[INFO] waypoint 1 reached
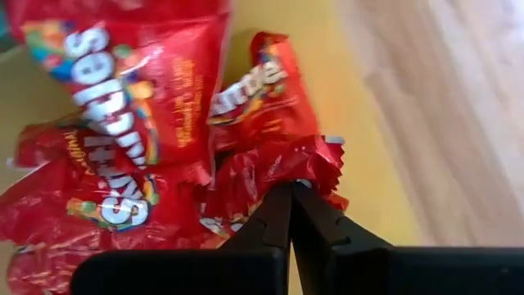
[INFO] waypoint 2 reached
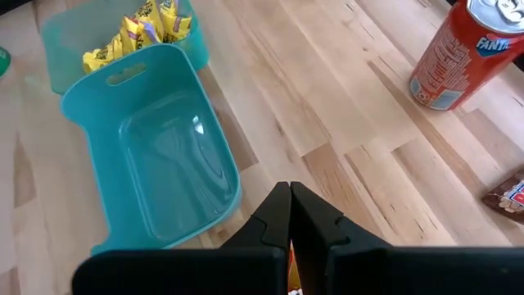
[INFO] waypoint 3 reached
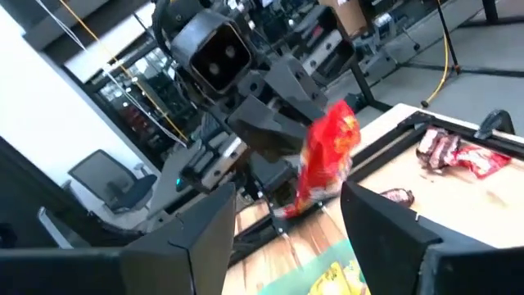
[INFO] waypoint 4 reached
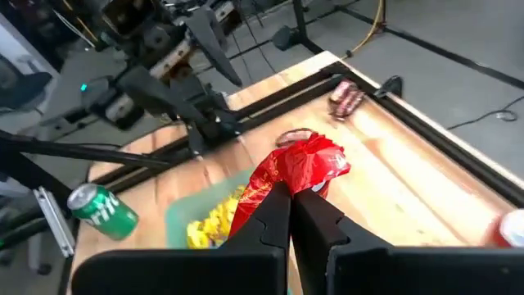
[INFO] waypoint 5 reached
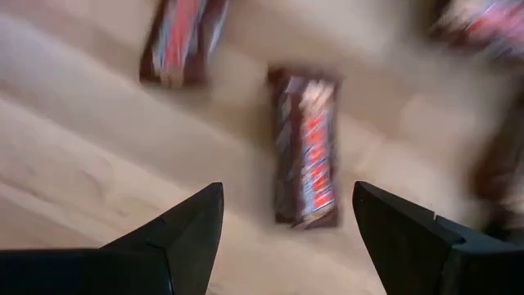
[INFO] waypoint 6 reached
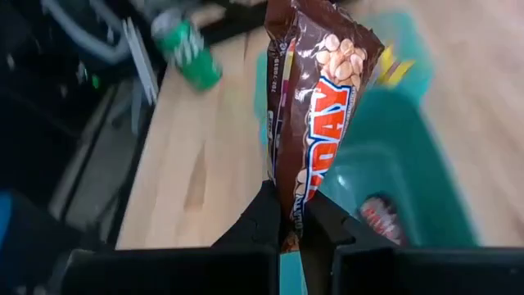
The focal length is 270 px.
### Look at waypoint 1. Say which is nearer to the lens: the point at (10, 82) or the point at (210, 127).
Pretty sure it's the point at (210, 127).

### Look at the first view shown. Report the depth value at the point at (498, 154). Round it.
The depth is 0.16m.

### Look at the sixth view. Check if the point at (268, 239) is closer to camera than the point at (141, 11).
Yes

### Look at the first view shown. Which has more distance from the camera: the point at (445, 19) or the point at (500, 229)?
The farther one is the point at (500, 229).

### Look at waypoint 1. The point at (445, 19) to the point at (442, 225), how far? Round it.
approx 0.12m

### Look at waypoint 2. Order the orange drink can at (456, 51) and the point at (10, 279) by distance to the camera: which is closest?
The orange drink can at (456, 51) is nearer the lens.

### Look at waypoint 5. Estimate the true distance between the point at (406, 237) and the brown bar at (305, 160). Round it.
Close to 0.08m.

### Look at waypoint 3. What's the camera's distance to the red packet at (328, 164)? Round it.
Looks like 0.12m.

